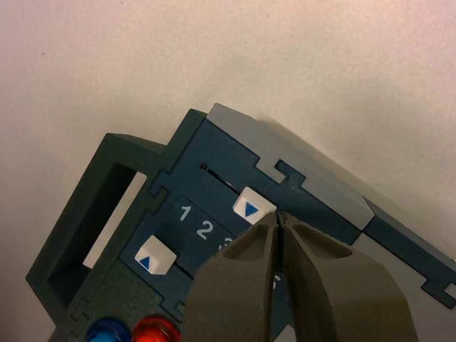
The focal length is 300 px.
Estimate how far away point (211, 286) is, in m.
0.073
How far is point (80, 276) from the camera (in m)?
0.212
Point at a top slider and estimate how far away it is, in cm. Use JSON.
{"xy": [254, 208], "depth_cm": 15.7}
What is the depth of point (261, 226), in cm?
11.7
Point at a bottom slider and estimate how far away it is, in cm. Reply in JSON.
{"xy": [155, 255], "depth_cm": 16.0}
